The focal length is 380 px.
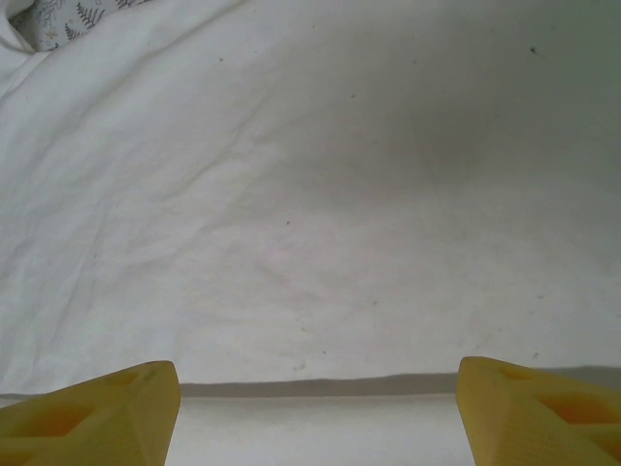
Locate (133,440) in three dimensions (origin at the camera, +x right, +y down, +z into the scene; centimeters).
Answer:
(-3.5, 4.0, 7.3)

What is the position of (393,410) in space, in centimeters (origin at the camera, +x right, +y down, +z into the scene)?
(4.0, 8.8, 18.8)

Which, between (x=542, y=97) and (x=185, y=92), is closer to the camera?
(x=542, y=97)

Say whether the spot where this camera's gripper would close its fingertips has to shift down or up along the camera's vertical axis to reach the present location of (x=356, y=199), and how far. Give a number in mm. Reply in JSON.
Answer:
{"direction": "up", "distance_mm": 53}

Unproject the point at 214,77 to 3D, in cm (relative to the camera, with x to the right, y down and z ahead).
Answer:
(-6.5, -10.2, 24.7)

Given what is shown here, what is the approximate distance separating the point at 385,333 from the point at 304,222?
74 mm

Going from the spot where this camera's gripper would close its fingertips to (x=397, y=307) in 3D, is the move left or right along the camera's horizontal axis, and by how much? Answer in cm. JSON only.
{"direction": "right", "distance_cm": 4.1}

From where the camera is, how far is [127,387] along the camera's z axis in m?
0.076

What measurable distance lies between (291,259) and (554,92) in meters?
0.153

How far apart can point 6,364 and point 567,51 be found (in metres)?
0.431

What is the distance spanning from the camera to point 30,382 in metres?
0.290

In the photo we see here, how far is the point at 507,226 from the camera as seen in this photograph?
0.575 feet

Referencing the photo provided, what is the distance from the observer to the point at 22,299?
0.302m

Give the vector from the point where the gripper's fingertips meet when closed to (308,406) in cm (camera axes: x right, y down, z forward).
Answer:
(-0.4, 5.8, 11.1)

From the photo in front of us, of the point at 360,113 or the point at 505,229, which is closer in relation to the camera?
the point at 505,229

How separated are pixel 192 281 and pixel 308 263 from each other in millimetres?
80

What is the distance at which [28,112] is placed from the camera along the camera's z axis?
1.047 ft

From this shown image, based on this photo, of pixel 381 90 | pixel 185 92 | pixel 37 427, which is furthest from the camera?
pixel 185 92

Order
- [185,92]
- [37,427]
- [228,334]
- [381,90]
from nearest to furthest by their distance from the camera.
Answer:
1. [37,427]
2. [381,90]
3. [228,334]
4. [185,92]

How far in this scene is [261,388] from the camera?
0.708 ft

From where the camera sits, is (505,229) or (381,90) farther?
(381,90)

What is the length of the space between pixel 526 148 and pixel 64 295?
1.049 feet

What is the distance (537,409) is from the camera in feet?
0.215

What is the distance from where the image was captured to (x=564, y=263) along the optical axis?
0.166m

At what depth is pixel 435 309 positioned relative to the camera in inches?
7.26

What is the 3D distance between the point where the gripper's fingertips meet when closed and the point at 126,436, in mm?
43

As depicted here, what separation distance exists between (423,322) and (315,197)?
0.286 feet
